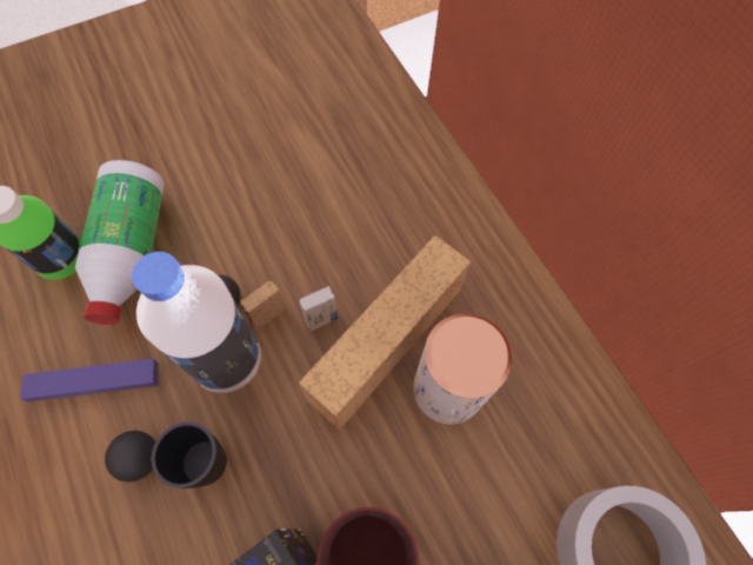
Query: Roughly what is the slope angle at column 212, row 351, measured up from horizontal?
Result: Approx. 90 degrees.
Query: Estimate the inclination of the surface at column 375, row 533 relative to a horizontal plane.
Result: Approx. 0 degrees.
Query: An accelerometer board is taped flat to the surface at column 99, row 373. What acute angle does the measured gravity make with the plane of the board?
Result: Approx. 90 degrees.
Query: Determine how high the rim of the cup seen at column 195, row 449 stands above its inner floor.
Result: Approx. 5.9 centimeters.
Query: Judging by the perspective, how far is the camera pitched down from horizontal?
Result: Approx. 66 degrees.
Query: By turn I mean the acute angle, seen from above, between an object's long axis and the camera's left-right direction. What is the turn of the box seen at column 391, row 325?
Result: Approx. 50 degrees.
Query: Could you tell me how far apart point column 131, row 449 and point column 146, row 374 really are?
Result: Approx. 7.6 centimeters.
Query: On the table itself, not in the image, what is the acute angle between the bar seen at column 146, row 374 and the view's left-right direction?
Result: Approx. 8 degrees.
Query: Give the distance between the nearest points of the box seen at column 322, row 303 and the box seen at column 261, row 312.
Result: Approx. 2.3 centimeters.
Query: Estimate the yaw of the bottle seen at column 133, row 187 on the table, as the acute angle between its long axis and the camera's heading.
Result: Approx. 2 degrees.
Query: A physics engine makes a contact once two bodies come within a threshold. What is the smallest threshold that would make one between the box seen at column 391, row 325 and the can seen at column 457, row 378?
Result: Approx. 2.0 centimeters.
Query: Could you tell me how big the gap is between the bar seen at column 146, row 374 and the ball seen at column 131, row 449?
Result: Approx. 4.4 centimeters.
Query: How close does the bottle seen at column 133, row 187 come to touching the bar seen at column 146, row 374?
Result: Approx. 3.7 centimeters.
